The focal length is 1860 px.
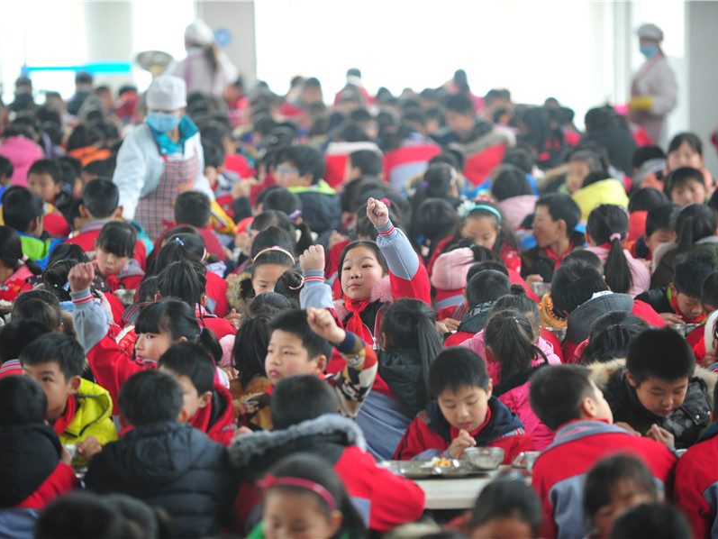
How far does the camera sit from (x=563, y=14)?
101 feet

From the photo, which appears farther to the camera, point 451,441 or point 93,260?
point 93,260

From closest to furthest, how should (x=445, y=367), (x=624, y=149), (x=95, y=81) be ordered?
(x=445, y=367)
(x=624, y=149)
(x=95, y=81)

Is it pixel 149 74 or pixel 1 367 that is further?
pixel 149 74

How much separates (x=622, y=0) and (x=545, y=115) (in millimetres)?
9282

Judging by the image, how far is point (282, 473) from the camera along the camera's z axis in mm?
3828

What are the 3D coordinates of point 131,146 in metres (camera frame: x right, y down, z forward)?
(-1.36, -0.73, 11.09)

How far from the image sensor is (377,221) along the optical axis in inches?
265

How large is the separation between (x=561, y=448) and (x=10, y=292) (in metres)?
4.38

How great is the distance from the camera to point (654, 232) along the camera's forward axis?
9.48 metres

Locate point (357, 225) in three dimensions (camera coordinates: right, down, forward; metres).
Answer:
(-0.01, -0.23, 9.90)

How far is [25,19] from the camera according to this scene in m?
24.8

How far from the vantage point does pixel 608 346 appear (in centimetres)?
615

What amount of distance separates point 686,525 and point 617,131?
1322cm

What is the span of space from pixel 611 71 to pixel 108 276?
2068 centimetres

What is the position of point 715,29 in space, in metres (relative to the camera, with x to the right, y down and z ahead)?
(3.97, -2.67, 20.72)

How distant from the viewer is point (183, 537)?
14.5ft

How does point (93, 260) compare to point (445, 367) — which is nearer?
point (445, 367)

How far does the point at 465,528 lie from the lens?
3951 millimetres

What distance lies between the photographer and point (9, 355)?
600 centimetres

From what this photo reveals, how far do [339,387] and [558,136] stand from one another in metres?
12.6

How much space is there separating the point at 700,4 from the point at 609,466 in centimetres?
1719

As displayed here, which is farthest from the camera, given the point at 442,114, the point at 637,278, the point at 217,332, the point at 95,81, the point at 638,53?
the point at 95,81
